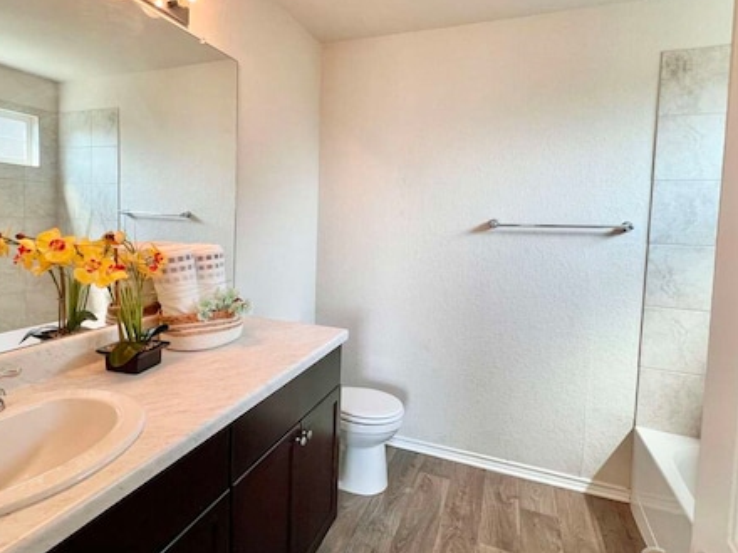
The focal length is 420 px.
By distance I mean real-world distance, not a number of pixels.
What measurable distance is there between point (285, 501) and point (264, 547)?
0.44 ft

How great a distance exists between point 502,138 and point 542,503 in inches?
69.2

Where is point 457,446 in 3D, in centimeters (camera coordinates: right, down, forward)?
(45, 91, 242)

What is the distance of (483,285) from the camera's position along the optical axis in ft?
7.43

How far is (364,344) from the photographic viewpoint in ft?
8.19

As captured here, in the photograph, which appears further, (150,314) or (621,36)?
(621,36)

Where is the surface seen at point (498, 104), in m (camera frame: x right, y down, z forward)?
(0.64, -0.88, 2.13)

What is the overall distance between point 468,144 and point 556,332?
1033 millimetres

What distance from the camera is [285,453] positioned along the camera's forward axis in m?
1.30

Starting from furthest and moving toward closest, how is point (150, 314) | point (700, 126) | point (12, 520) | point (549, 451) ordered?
1. point (549, 451)
2. point (700, 126)
3. point (150, 314)
4. point (12, 520)

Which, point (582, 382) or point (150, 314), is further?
point (582, 382)

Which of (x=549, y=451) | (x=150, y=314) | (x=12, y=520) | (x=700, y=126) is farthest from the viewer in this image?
(x=549, y=451)

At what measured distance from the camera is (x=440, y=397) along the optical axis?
94.8 inches

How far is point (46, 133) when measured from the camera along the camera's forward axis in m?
1.06

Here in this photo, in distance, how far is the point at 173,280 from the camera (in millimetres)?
1353

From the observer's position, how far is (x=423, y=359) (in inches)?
94.9

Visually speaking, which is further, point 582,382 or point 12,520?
point 582,382

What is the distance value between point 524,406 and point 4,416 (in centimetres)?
214

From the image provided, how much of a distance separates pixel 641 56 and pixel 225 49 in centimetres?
184

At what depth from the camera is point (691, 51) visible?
6.22ft

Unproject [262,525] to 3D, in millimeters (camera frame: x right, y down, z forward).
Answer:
(-306, 683, 1194)

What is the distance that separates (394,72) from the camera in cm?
226

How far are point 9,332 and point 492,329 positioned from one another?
2.01 metres
